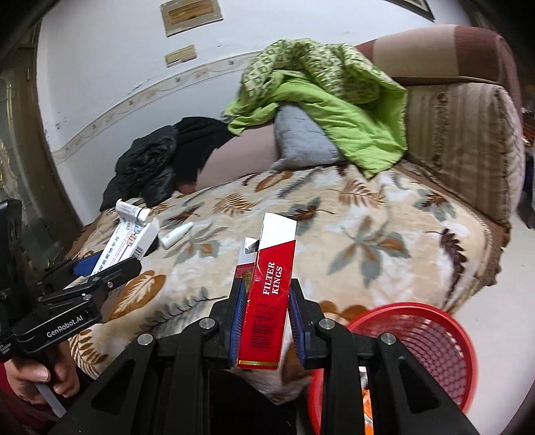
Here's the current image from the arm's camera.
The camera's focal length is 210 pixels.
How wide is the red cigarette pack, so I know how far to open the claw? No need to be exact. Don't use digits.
twenty-two millimetres
